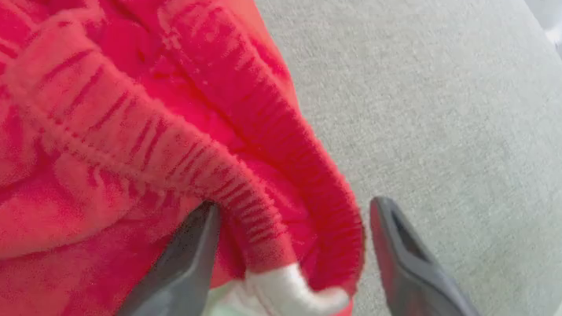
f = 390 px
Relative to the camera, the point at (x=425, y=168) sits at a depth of 9.4 inches.
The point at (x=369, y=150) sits 8.6 inches from the camera.
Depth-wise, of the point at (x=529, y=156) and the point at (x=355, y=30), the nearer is the point at (x=355, y=30).
